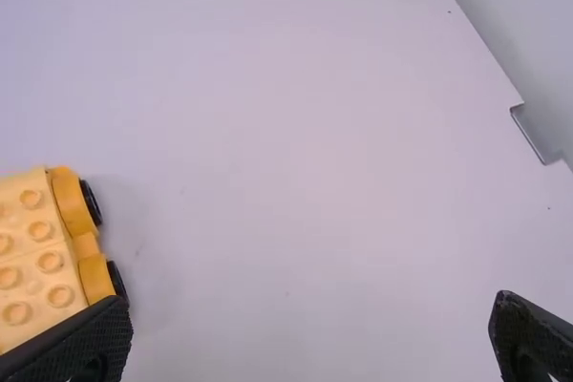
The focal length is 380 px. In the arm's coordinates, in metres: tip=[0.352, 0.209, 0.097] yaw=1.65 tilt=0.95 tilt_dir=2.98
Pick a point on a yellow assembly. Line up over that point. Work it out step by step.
Yellow assembly: at (38, 253)
Spot straight below the gripper: (236, 340)
Offset right in the image ≈ -0.096 m
Offset up in the image ≈ 0.033 m
Image right, in the arm's axes = (cos(yaw), sin(yaw)) = (cos(1.65), sin(1.65)) = (-0.079, 0.997)
Image up, in the arm's axes = (-sin(yaw), cos(yaw)) = (-0.997, -0.079)
Move = offset right × image right + offset up × image up = -0.096 × (-0.079, 0.997) + 0.033 × (-0.997, -0.079) = (-0.025, -0.098) m
Target = tip + move = (0.352, 0.209) + (-0.025, -0.098) = (0.327, 0.111) m
Length of the move = √((-0.025)² + (-0.098)²) = 0.101 m
Lined up before moving (within 0.02 m)? 0.101 ≥ 0.02, so no
